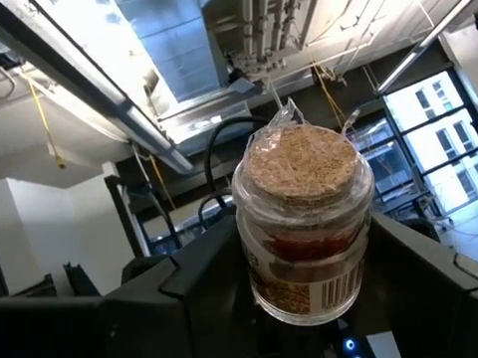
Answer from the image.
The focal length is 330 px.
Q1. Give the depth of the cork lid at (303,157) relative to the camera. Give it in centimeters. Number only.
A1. 8.4

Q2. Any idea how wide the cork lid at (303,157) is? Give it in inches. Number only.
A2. 1.1

